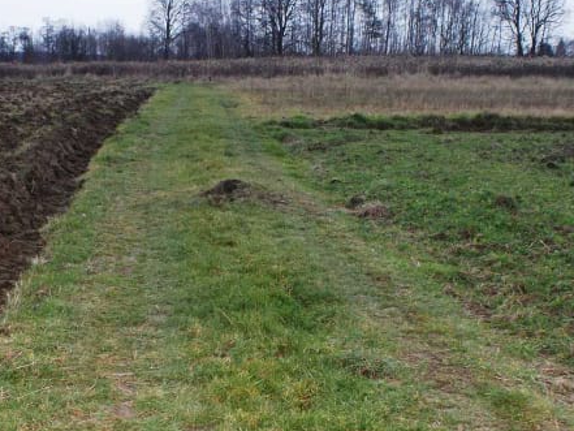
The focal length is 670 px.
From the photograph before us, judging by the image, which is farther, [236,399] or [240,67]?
[240,67]

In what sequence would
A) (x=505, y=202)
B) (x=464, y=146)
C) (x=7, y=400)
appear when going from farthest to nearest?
(x=464, y=146) → (x=505, y=202) → (x=7, y=400)

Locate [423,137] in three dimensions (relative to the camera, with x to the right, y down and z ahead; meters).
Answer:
(3.70, -2.12, 19.44)

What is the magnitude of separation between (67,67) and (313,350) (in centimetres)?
6185

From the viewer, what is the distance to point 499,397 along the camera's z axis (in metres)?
4.80

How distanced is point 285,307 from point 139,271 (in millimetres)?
2045

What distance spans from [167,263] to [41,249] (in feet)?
5.86

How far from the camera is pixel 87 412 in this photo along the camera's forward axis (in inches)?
168

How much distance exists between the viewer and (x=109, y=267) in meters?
7.45

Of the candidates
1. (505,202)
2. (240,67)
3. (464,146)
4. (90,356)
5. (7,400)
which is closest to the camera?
(7,400)

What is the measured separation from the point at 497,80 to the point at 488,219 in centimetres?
3426

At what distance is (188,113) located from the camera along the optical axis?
25248 millimetres

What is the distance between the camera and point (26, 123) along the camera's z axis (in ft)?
60.9

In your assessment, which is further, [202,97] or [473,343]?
[202,97]

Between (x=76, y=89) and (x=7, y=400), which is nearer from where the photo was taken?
(x=7, y=400)

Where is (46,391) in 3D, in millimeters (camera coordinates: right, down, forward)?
(-1693, 1234, 4467)

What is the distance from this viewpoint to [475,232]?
365 inches

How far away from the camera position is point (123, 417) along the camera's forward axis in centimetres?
424

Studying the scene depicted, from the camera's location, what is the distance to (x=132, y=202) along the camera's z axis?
10.8 m

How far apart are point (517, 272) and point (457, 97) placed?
72.5 ft

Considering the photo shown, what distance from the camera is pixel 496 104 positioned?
1046 inches

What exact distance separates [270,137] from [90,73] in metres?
45.2

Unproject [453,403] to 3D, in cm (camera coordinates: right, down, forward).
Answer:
(114, 130, 473)
